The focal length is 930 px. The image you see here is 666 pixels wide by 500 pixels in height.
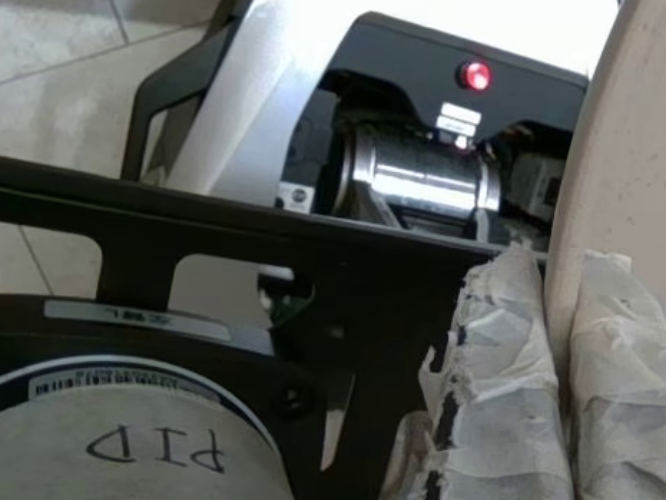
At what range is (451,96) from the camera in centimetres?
91.5

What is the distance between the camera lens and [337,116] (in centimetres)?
95.1

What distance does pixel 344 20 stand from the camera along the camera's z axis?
2.822 ft

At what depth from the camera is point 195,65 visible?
871 millimetres

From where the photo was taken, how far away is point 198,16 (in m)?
1.095

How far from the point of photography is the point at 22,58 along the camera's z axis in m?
1.065

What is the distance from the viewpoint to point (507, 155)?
973 mm

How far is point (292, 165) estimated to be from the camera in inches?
36.60

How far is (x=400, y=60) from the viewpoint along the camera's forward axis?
890mm
